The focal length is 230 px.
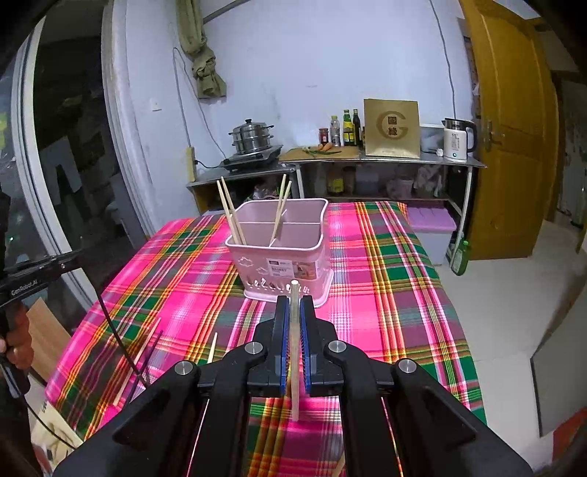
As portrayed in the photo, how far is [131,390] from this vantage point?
22.7cm

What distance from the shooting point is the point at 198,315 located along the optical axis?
14.09 inches

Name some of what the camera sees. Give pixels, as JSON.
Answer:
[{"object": "thin black cable", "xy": [115, 333]}]

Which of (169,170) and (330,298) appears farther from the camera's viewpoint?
(169,170)

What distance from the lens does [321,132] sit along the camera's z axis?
1.43 meters

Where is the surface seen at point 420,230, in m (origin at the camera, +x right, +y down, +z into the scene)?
(0.759, -0.091, 1.175)

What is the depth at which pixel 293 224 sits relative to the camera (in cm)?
32.7

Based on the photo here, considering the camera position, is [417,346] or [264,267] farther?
[264,267]

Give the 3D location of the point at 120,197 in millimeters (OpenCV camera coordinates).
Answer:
(-1516, -431, 1530)

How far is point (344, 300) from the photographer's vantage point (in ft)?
1.12

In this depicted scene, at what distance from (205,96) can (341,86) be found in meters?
1.00

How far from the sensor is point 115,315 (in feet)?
1.22

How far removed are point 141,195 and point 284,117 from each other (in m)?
1.10

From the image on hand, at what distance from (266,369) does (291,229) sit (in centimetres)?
27.3

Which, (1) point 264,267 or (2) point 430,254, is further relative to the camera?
(2) point 430,254

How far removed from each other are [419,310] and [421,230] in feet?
3.52

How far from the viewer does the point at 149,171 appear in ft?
3.45

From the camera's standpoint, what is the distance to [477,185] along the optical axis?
3.225 feet
